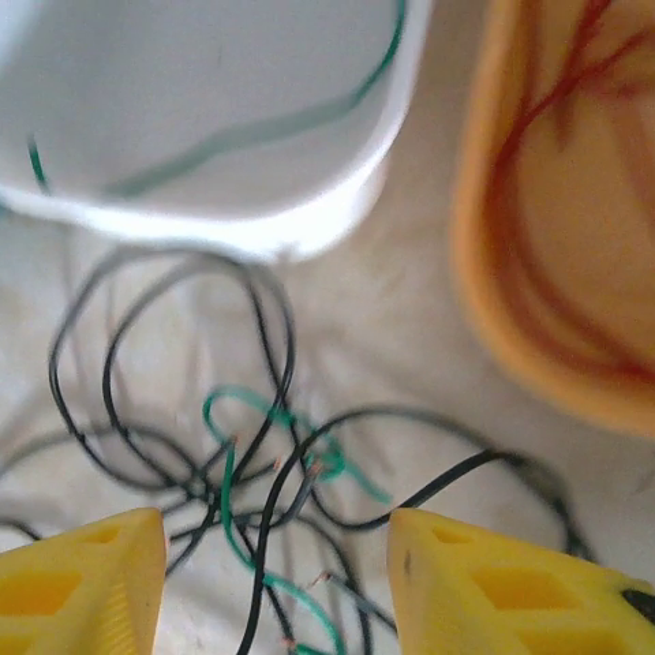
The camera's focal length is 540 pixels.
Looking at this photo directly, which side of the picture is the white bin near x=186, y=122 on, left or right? left
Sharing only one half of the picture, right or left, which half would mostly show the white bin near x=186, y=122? left
